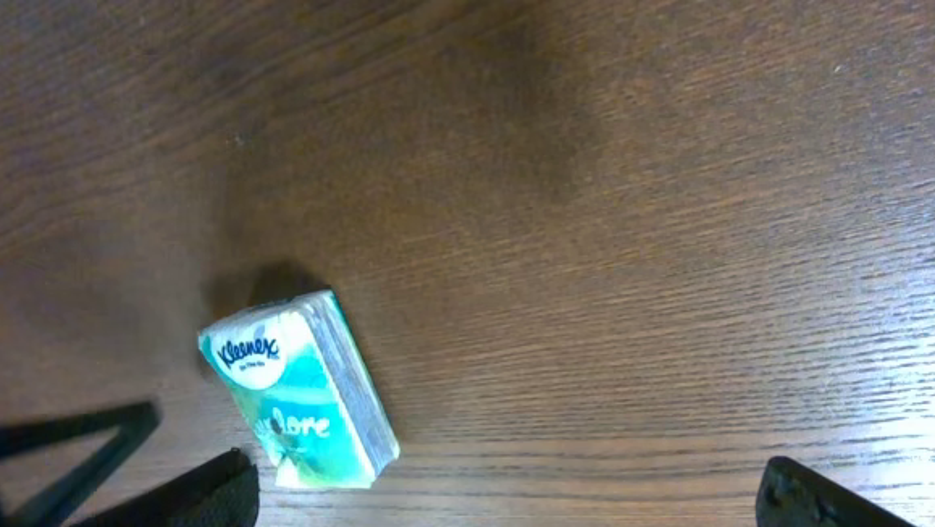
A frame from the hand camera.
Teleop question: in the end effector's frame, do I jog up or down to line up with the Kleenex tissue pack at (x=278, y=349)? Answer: Down
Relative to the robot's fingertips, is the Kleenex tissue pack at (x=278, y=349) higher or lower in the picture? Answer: Higher
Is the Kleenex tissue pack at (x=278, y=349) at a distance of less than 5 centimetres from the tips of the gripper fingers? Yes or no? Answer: No
